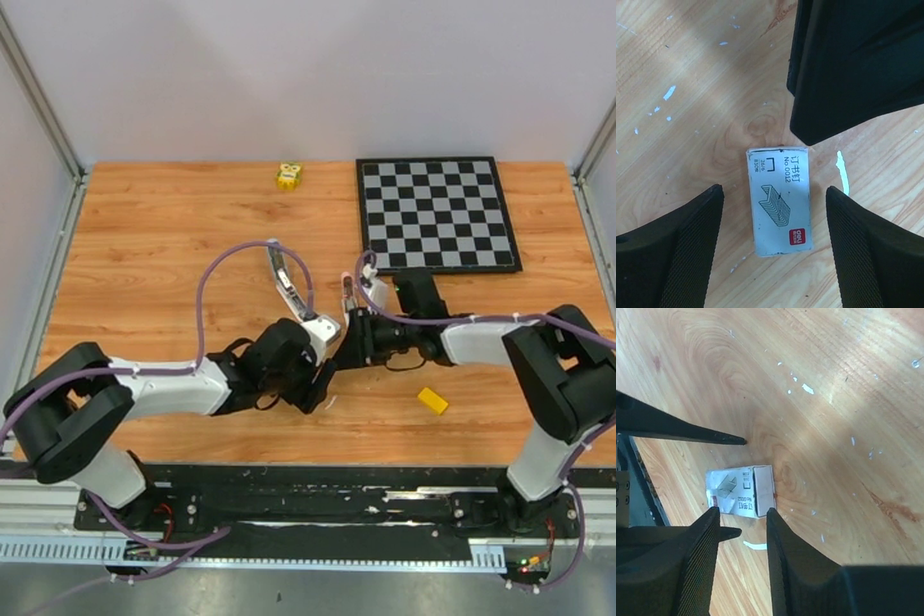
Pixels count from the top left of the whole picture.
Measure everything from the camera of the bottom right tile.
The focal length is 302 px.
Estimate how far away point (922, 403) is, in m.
0.115
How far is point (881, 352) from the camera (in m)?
0.126
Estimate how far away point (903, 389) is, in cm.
12.0
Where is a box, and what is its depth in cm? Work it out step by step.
Pixel: (741, 491)
Opposite edges: (738, 467), (742, 516)
Size in the image = sqrt((742 - 738)**2 + (516 - 467)**2) = 49 px
Real size ~ 3.0 cm
Depth = focal length * real size / size in the image = 302 * 3.0 / 49 = 18.5 cm
